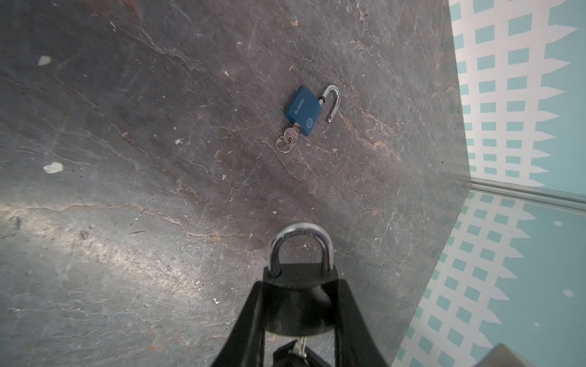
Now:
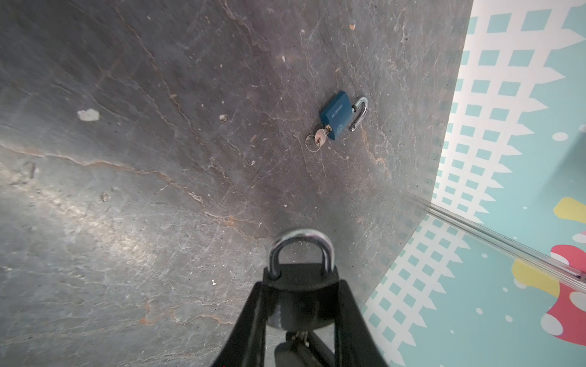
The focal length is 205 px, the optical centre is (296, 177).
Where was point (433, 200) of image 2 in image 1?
[473, 173]
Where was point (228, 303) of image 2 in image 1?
hidden
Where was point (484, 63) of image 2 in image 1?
[480, 11]
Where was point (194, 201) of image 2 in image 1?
[172, 224]
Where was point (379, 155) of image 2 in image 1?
[375, 139]
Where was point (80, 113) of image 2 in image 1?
[45, 168]
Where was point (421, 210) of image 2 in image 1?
[460, 188]
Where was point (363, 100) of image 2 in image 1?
[332, 88]
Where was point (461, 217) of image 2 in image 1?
[513, 184]
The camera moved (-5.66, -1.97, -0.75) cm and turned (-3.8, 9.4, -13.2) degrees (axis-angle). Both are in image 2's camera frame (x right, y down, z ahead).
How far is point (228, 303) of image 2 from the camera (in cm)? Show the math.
In image 1: hidden, so can't triangulate
Estimated depth ≈ 23.5 cm
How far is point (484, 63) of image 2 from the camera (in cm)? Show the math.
In image 1: (480, 11)
Lens distortion: small, but non-square pixels can throw off triangulation
Estimated depth ≈ 44.7 cm
